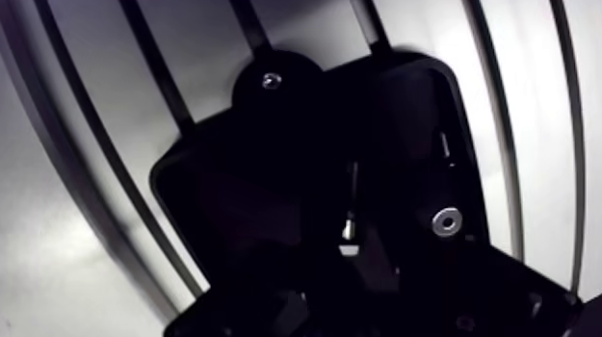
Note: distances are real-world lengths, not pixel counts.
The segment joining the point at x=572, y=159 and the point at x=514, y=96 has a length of 6 centimetres.
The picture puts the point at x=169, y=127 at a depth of 18 centimetres.
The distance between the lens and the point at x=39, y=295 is 22 centimetres.
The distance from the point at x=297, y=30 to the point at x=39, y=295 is 27 centimetres.
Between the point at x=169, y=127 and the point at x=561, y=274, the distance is 27 centimetres.
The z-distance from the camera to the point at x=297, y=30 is 16 centimetres.
